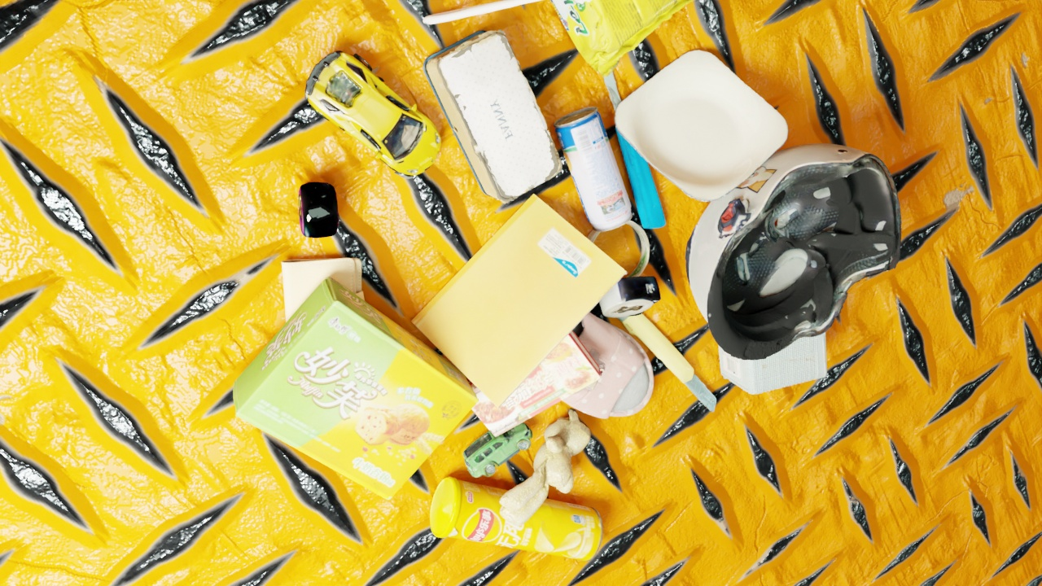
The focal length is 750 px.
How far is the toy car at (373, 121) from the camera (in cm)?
76.6
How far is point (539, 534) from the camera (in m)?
0.896
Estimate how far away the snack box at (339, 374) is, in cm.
80.4
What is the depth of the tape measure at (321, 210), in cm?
76.2
